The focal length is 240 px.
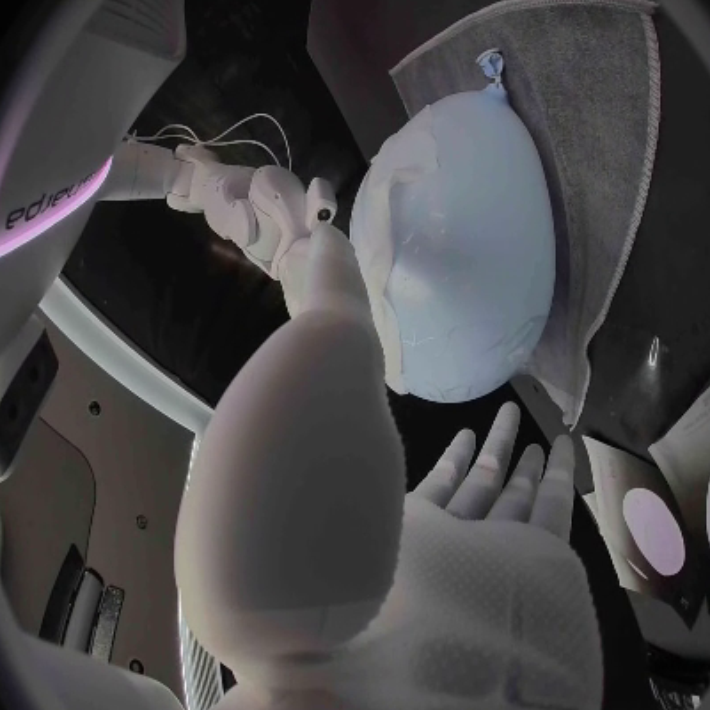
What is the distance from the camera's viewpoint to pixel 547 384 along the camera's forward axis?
23.3cm

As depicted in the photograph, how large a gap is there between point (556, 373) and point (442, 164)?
22.3 cm

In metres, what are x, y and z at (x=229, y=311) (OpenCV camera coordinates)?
(-0.694, -0.200, 1.256)

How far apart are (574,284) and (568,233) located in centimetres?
3.4

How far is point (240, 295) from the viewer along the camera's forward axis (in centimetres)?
120.8

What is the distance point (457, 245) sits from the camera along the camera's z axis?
0.354 ft

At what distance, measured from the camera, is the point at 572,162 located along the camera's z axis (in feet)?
0.285

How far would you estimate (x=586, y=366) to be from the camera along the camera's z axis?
0.149 m

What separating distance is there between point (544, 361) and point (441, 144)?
0.233 m

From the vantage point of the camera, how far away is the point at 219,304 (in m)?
1.214

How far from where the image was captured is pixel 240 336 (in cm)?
136.3

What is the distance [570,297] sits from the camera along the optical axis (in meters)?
0.134

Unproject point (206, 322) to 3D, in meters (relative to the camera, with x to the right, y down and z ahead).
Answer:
(-0.855, -0.163, 1.268)

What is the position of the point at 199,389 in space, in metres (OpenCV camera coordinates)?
(-1.143, 0.179, 1.586)

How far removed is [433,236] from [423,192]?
19mm

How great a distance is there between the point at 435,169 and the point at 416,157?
0.043 ft

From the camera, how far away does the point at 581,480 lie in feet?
0.717
